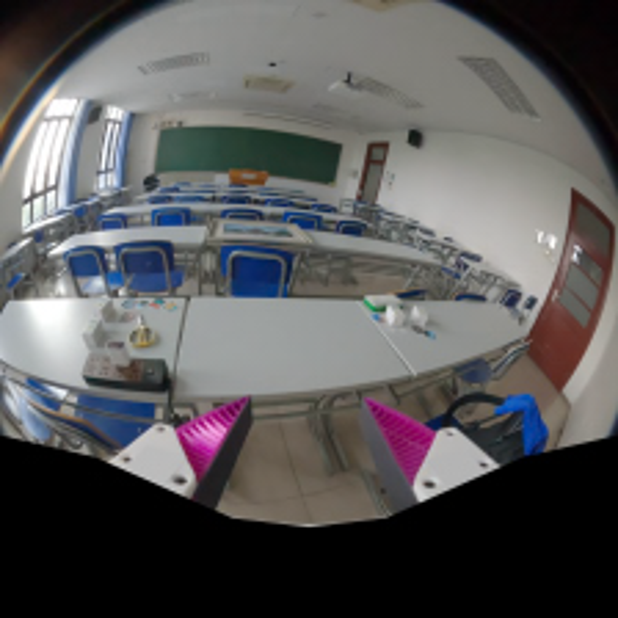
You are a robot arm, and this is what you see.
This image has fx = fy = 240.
**From where this photo was taken, how far away is the long white desk at column 263, row 337?**
64.3 centimetres.

**Find a green chalkboard and give the pixel.**
column 244, row 153

**the depth at the point at column 423, row 437?**
9.5 centimetres.

**The point at column 371, row 307 and the point at column 282, row 205: which is further from the camera?**
The point at column 282, row 205.

